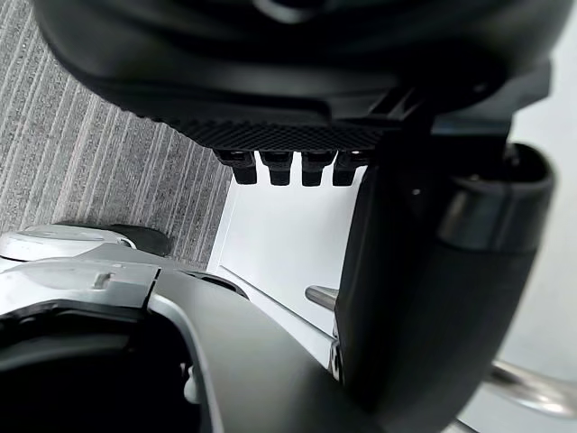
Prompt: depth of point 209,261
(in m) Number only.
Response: 0.584

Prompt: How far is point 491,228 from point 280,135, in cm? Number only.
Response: 5.3

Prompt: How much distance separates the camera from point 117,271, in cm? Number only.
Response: 7.9

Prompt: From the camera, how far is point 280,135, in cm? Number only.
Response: 7.2

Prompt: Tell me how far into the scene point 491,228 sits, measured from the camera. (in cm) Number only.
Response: 4.2

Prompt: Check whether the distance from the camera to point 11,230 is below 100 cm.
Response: Yes

